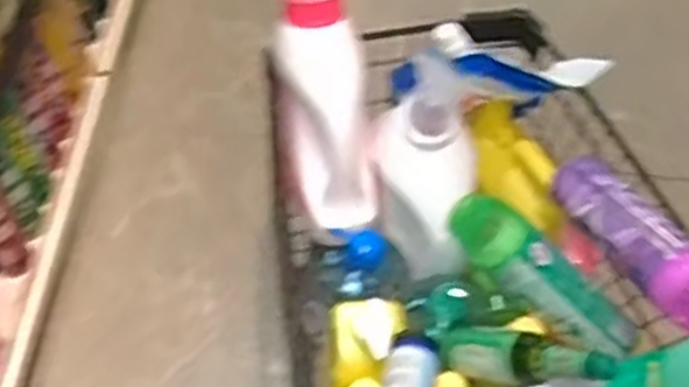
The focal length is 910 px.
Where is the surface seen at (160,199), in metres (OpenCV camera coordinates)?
(-0.370, 0.013, 1.848)

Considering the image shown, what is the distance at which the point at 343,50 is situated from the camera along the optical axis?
92.0 centimetres

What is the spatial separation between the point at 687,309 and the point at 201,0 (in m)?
1.522

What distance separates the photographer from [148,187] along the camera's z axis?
1829mm

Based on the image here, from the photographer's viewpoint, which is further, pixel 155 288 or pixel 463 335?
pixel 155 288

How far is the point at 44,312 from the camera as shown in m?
1.548

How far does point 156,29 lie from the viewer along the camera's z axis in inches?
81.83

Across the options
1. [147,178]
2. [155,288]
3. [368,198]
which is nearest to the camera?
[368,198]

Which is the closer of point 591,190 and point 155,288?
point 591,190

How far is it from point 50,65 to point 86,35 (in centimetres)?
19.0

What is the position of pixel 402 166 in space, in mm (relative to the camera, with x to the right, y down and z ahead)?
(61, -29, 953)

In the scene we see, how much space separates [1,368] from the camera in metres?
1.450

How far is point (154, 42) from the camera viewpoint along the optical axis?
2.088 meters

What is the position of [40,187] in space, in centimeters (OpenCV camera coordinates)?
(-50.2, -1.1, 152.1)

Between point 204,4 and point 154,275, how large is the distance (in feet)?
2.348

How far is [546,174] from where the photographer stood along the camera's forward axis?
0.979 m

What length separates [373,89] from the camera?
3.565ft

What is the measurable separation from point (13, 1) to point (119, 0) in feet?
1.849

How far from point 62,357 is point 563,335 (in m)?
0.986

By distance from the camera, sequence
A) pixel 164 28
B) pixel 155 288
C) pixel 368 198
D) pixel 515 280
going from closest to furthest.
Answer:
1. pixel 515 280
2. pixel 368 198
3. pixel 155 288
4. pixel 164 28

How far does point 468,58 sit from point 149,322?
92.7cm

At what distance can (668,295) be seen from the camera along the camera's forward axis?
774mm

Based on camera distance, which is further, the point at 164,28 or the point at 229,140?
the point at 164,28
